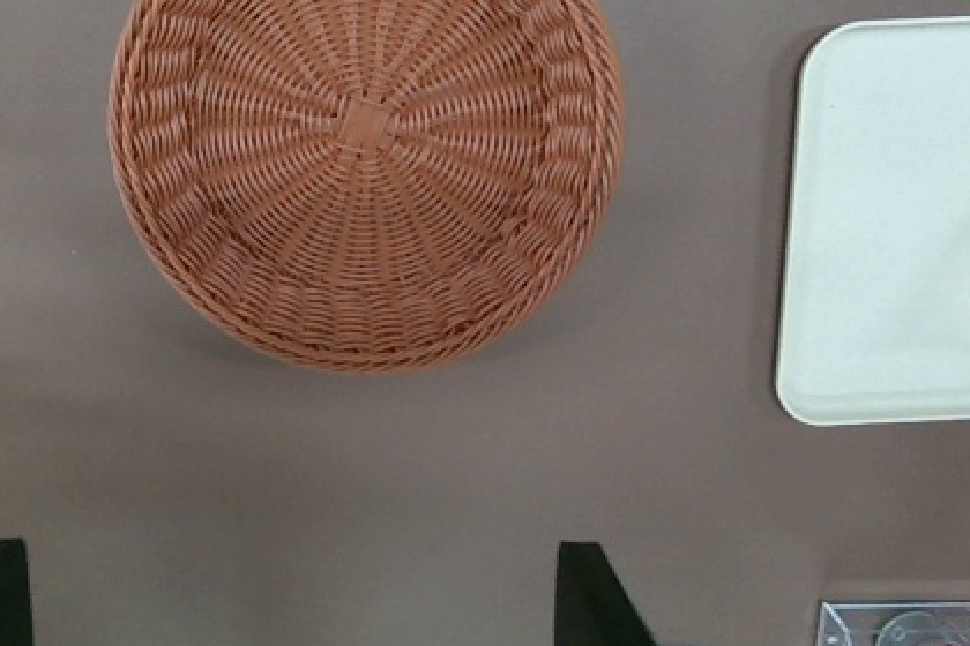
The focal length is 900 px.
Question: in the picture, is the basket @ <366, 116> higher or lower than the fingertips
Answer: higher

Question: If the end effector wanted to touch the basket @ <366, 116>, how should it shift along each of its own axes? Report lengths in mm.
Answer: right: 14 mm, up: 80 mm, forward: 404 mm

